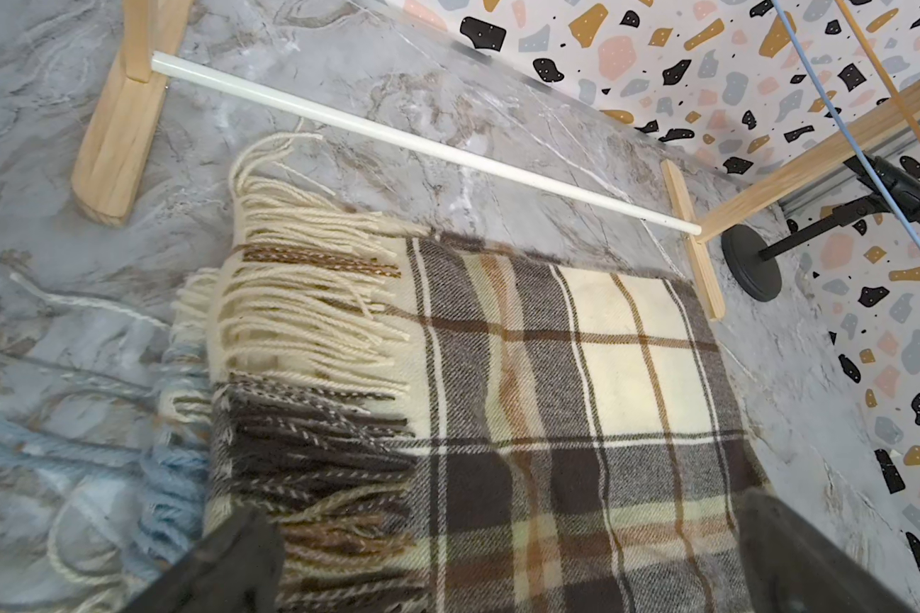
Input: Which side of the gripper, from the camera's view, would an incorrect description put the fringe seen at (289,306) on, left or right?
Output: right
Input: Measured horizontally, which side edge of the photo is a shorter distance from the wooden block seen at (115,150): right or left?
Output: left
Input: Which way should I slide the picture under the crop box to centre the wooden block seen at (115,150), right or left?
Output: right
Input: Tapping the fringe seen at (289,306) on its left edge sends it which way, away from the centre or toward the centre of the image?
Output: toward the centre
